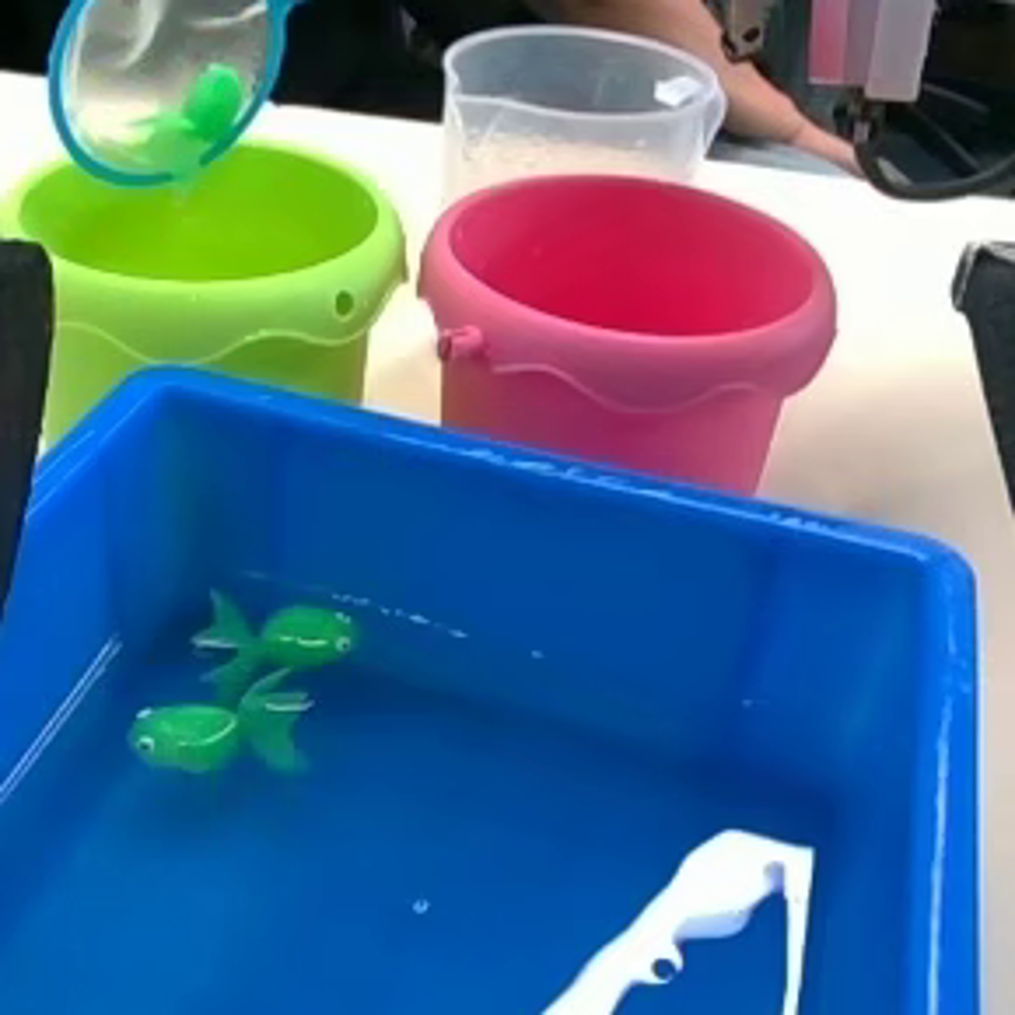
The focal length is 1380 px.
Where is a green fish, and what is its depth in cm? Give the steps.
Pixel: (197, 740)
Endpoints: (134, 722), (295, 722)
Apparent size = 295 − 134 = 161 px
Actual size ≈ 3.9 cm
Depth = focal length × actual size / apparent size = 1380 × 3.9 / 161 = 33.4 cm
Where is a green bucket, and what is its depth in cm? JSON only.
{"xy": [197, 302], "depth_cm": 34.4}
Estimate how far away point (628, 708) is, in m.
0.329
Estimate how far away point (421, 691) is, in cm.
34.6
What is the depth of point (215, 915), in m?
0.282
